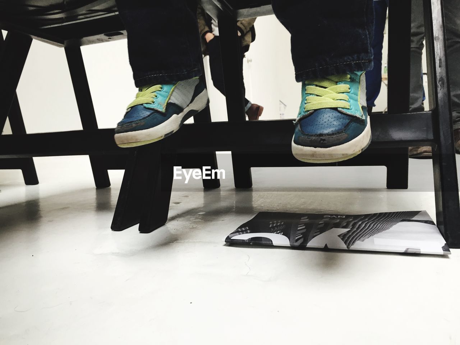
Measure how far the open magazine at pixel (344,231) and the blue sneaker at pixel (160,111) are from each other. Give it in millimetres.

My estimate is 329 mm.

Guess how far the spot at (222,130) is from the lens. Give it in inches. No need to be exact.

Estimated at 31 in.

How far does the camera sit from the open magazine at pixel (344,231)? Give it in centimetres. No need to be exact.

Roughly 69 cm.

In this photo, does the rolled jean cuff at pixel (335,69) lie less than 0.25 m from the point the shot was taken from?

Nope

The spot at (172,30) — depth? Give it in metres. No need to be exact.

About 0.68 m.

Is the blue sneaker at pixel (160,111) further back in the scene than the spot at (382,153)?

Nope

